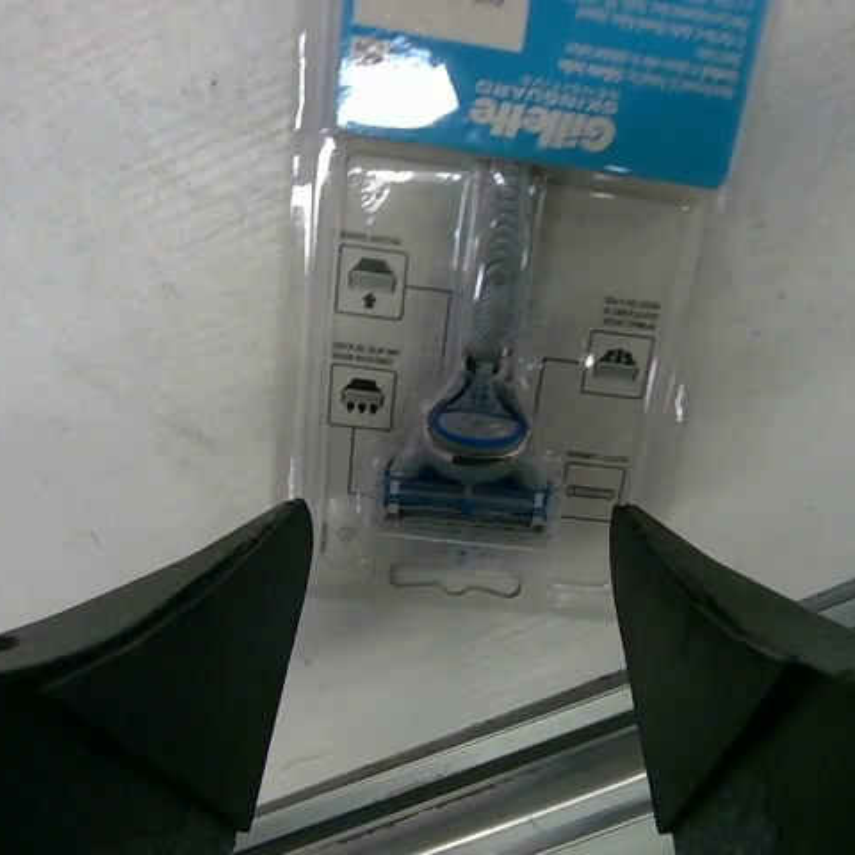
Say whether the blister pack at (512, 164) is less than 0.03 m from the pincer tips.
No
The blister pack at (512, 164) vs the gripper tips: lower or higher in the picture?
Higher
